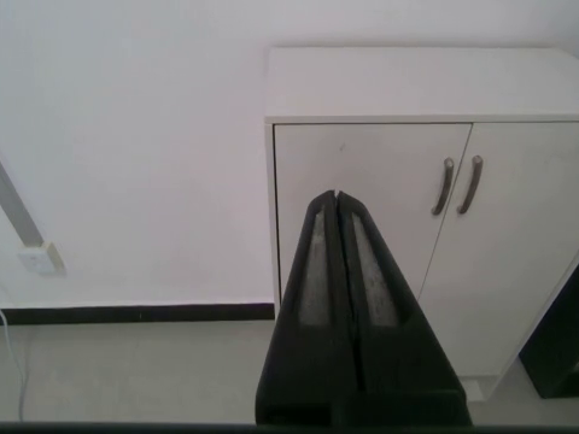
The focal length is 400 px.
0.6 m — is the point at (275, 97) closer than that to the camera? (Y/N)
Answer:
Y
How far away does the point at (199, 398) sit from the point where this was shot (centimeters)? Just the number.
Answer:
97.0
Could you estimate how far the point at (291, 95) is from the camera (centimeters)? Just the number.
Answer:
49.0
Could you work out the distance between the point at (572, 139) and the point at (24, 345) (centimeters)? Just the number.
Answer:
129.6
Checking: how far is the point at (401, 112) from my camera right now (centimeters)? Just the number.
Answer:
45.5
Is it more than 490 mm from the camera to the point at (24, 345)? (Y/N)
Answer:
Y
